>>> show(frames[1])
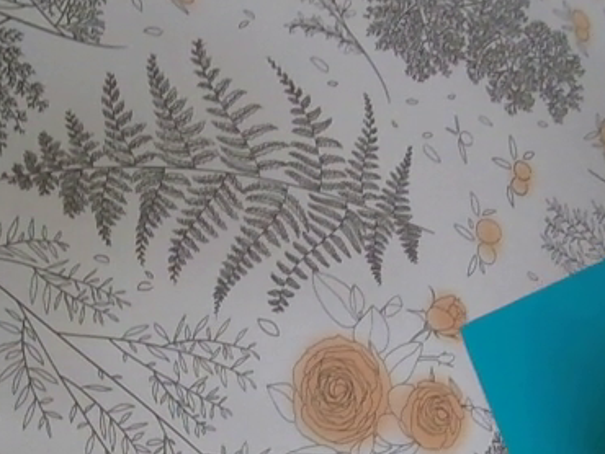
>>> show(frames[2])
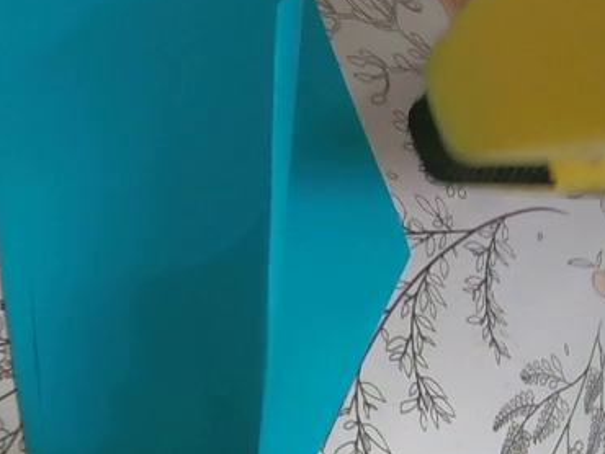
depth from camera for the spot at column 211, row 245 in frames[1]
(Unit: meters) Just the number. 0.23
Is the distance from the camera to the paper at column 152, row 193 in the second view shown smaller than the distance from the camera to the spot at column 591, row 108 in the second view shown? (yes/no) no
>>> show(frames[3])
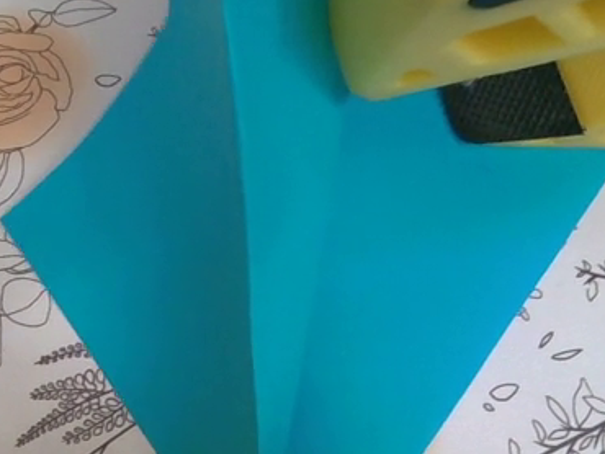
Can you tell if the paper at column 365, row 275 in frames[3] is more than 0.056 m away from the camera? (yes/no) yes
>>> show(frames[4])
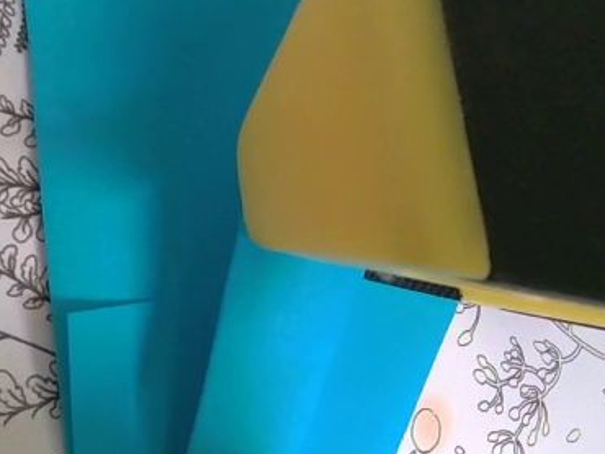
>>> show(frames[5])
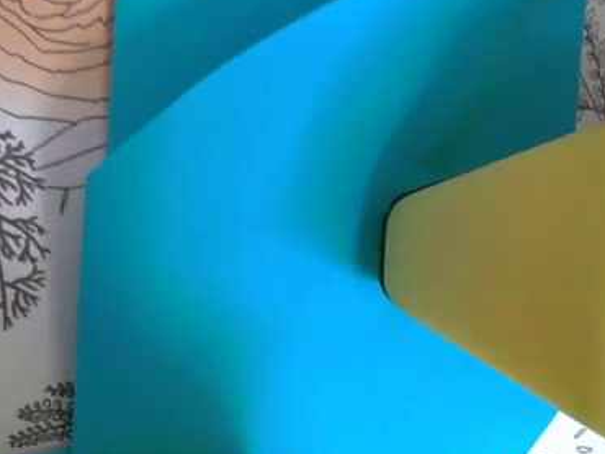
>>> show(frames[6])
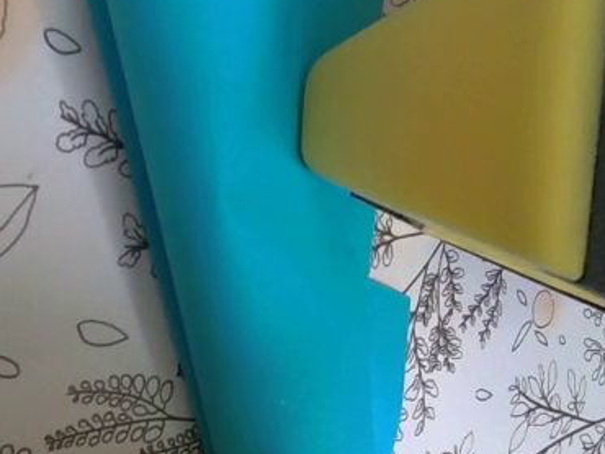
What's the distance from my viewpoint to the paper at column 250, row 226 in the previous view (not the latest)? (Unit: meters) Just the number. 0.09
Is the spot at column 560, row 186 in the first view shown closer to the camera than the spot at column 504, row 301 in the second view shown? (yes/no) no
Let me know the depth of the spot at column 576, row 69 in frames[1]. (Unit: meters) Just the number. 0.33
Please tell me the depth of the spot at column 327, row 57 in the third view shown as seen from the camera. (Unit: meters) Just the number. 0.11
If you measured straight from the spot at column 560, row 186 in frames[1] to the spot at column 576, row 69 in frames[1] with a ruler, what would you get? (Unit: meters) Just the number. 0.07
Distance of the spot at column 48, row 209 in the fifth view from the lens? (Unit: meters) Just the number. 0.08
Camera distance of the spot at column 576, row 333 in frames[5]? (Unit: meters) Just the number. 0.07
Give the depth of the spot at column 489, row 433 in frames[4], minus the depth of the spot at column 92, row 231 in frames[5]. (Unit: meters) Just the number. 0.06
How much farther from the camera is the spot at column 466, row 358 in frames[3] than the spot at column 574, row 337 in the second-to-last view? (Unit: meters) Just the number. 0.05
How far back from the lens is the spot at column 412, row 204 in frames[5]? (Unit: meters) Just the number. 0.09
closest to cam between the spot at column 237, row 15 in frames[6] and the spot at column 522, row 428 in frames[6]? spot at column 237, row 15 in frames[6]
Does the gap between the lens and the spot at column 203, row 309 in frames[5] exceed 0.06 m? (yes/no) yes
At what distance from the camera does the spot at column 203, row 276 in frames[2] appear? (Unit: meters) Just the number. 0.13
